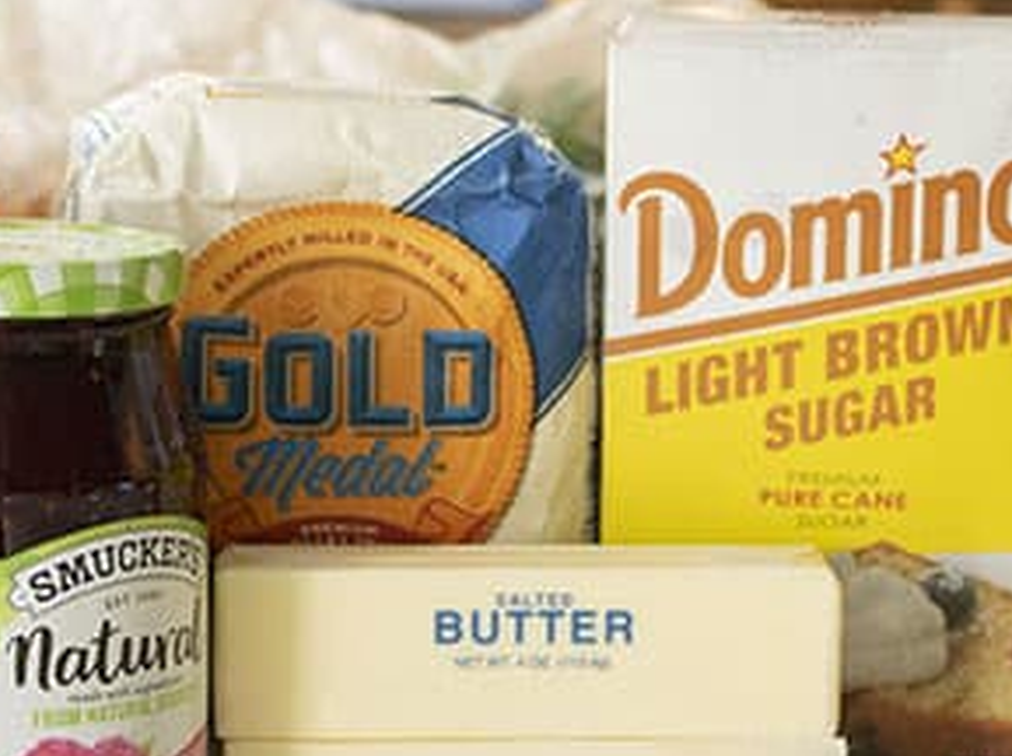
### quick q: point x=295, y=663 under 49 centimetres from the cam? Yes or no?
no

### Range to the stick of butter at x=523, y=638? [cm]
93.9 centimetres from the camera.

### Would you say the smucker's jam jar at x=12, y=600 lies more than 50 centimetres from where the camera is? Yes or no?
yes

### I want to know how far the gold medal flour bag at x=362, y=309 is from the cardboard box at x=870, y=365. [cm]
Around 10.4 centimetres, point to point.

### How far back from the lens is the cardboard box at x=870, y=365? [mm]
I'd say 978 millimetres.

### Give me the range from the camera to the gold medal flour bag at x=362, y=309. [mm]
It's roughly 979 millimetres from the lens.

